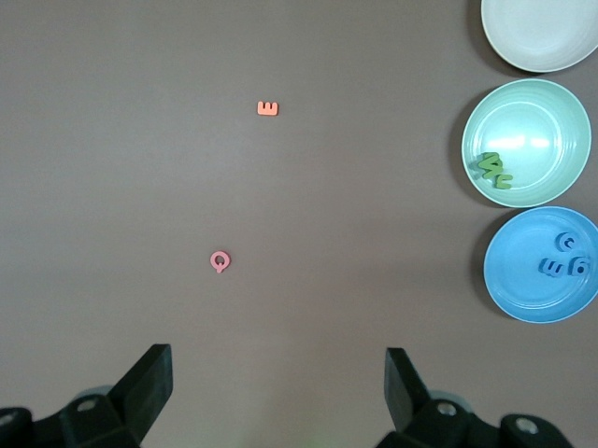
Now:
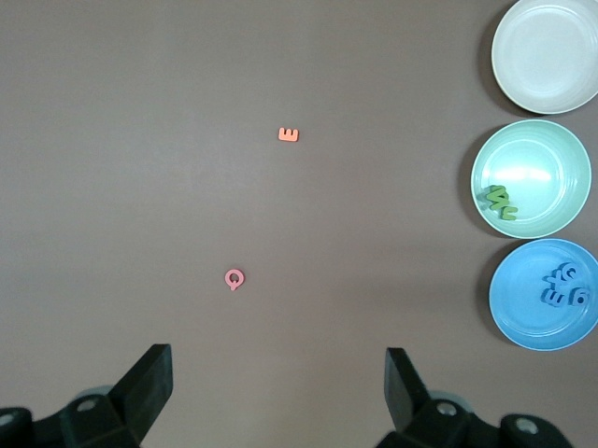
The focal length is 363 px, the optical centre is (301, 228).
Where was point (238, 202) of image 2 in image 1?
[219, 181]
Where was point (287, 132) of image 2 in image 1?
[266, 105]
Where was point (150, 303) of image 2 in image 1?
[137, 289]
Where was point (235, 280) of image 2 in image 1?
[221, 262]
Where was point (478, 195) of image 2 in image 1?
[470, 164]
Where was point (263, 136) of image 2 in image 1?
[241, 111]
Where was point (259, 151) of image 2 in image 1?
[238, 127]
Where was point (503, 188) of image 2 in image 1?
[496, 154]
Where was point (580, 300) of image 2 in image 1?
[580, 269]
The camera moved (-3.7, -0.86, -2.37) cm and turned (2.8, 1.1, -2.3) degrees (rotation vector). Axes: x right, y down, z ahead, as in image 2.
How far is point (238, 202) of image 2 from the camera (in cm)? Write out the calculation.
Match in image 1: (219, 181)
Lens distortion: small
Without the rotation = (219, 181) rotated by (-2.8, -1.1, 2.3) degrees = (214, 195)
Parallax in x = 214 - 238 = -24 px
Pixels from centre = 214 - 301 = -87 px
Depth = (focal length * move right - pixels from centre * move ahead) / parallax = (363 * (-3.7) - (-87) * (-2.37)) / (-24) = (-1343.1 - 206.19) / (-24) = -1549.29 / (-24) = 64.6 cm
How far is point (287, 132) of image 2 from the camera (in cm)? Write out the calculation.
Match in image 1: (266, 105)
Lens distortion: small
Without the rotation = (266, 105) rotated by (-2.8, -1.1, 2.3) degrees = (264, 123)
Parallax in x = 264 - 287 = -23 px
Pixels from centre = 264 - 301 = -37 px
Depth = (focal length * move right - pixels from centre * move ahead) / parallax = (363 * (-3.7) - (-37) * (-2.37)) / (-23) = (-1343.1 - 87.69) / (-23) = -1430.79 / (-23) = 62.2 cm
